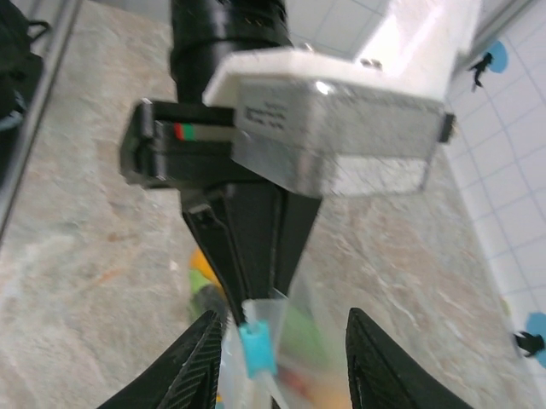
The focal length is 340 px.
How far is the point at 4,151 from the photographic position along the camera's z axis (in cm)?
35.5

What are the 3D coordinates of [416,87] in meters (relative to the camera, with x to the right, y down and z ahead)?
(0.032, -0.027, 0.075)

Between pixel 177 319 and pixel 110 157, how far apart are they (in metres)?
0.21

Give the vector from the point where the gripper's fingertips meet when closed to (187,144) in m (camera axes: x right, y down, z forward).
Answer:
(-0.032, -0.055, 0.018)

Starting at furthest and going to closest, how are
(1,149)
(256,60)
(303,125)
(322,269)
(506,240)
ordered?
(506,240) > (322,269) > (1,149) > (256,60) > (303,125)

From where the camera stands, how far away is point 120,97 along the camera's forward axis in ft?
1.49

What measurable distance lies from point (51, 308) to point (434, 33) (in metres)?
0.37

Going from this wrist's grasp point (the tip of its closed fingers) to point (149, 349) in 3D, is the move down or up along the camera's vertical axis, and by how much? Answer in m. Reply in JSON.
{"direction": "down", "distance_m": 0.109}

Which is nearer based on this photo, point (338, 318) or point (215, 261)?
point (215, 261)

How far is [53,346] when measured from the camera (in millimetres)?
299

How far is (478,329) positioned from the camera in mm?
520

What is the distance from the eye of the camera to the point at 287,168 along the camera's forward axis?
0.08m

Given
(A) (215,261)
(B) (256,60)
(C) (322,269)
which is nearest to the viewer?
(B) (256,60)

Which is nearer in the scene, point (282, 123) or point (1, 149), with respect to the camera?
point (282, 123)

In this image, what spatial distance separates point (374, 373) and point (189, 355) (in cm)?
3.8

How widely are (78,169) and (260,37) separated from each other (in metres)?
0.33

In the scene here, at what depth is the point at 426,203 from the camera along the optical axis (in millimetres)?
615

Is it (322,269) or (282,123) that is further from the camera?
(322,269)

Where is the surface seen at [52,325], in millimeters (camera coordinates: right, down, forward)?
(-207, 112, 305)

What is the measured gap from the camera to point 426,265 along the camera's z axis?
54.1 centimetres

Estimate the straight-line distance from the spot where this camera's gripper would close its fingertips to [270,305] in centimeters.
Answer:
4.4

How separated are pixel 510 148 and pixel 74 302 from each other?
28.95 inches

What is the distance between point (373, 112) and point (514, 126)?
710 millimetres

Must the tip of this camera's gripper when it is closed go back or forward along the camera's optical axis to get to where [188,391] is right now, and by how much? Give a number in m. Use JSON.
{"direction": "back", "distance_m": 0.030}

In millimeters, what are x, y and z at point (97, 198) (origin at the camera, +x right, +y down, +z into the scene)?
(-203, -8, 377)

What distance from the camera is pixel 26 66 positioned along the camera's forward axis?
1.355 feet

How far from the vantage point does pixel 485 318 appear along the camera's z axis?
53.8 cm
